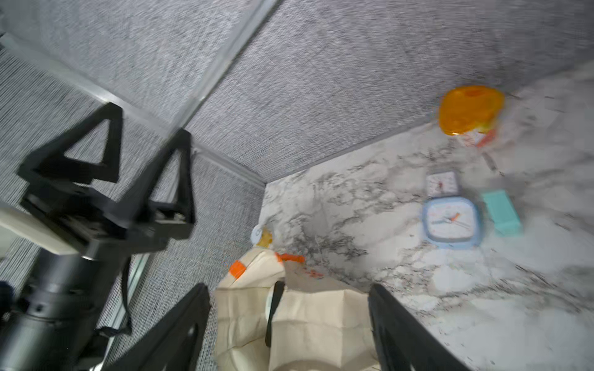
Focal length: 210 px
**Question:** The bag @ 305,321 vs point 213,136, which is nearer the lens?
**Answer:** the bag @ 305,321

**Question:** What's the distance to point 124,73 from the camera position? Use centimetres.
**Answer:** 67.0 centimetres

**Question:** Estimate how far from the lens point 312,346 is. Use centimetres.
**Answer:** 37.5 centimetres

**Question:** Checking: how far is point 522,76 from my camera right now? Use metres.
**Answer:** 0.416 metres

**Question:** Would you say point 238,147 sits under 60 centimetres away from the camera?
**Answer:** nope

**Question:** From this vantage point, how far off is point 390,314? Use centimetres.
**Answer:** 7.6 centimetres

